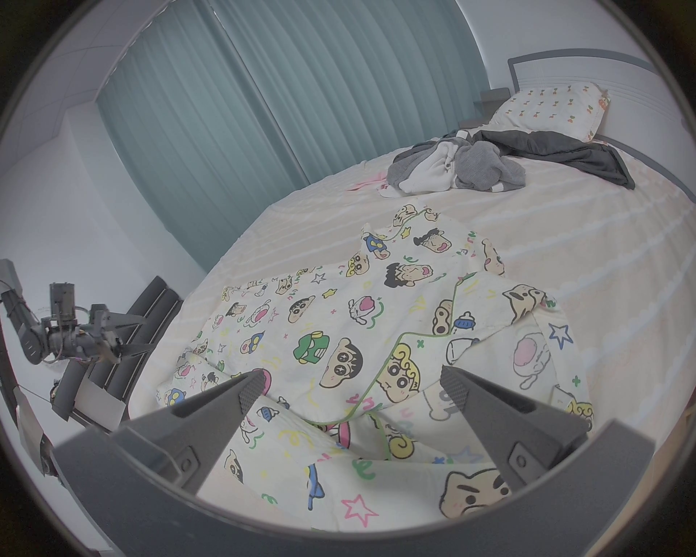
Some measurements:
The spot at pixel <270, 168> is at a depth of 131 cm.
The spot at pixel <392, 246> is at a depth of 29 cm.
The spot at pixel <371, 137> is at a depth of 117 cm.
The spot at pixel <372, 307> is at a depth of 21 cm.
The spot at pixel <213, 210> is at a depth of 151 cm.
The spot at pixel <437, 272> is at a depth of 21 cm.
